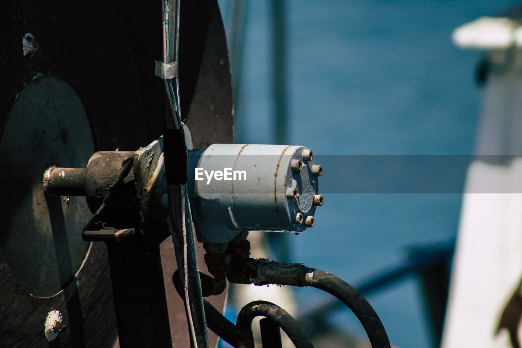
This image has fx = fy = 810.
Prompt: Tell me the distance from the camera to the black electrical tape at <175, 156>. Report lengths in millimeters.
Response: 843

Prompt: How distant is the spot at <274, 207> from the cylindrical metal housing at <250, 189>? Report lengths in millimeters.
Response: 33

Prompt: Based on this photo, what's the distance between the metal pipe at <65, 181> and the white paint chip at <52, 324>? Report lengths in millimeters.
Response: 171

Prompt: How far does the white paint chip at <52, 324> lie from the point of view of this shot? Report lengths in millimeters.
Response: 958

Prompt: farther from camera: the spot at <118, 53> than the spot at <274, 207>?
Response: yes

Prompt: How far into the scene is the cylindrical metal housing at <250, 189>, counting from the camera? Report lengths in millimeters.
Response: 874

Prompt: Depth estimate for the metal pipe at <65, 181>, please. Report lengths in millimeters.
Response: 944

